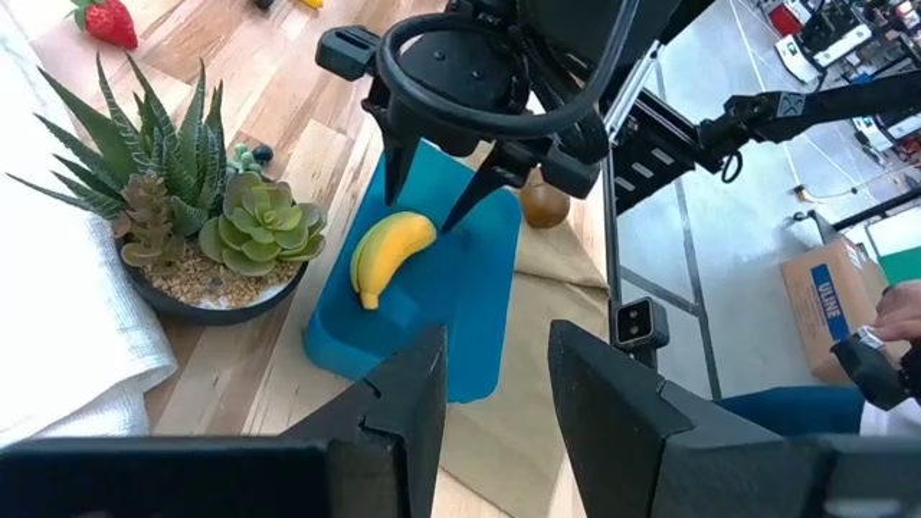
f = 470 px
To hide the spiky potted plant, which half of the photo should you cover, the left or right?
Left
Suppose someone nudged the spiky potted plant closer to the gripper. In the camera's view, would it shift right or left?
Right
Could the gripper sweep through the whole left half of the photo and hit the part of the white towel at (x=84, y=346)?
Yes
